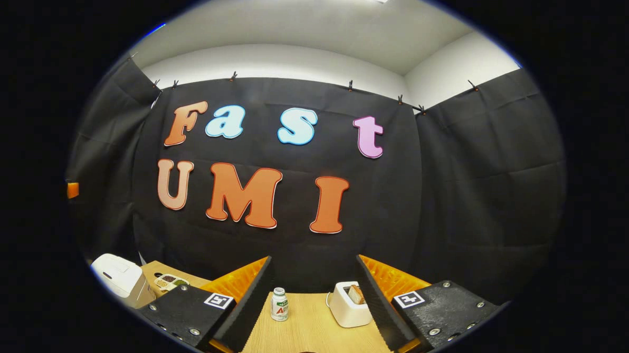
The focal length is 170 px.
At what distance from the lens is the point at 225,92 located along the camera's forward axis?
0.848 meters

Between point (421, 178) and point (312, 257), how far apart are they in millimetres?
875

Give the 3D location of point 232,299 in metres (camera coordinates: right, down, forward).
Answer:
(-0.048, 0.081, 0.065)

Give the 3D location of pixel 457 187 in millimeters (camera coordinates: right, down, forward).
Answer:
(809, 57, 705)

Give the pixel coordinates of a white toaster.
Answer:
(348, 304)

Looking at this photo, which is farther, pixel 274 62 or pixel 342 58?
pixel 342 58

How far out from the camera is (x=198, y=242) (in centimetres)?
68.6

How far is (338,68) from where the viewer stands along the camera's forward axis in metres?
1.410

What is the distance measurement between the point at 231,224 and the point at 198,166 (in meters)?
0.392

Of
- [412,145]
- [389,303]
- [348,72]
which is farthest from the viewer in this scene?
[348,72]

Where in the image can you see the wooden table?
[312,327]

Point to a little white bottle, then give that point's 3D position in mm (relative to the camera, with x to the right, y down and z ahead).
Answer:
(279, 304), at (-116, 474, 394)

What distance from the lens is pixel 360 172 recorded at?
87.5 cm

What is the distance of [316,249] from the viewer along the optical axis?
76.7 cm

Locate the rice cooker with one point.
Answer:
(120, 277)

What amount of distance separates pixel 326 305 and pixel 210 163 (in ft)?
3.151

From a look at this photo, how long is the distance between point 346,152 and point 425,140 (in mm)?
663

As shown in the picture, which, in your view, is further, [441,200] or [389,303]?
[441,200]

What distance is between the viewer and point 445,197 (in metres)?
0.764

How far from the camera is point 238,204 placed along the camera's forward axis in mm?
747

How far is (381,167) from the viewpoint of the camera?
0.907 m
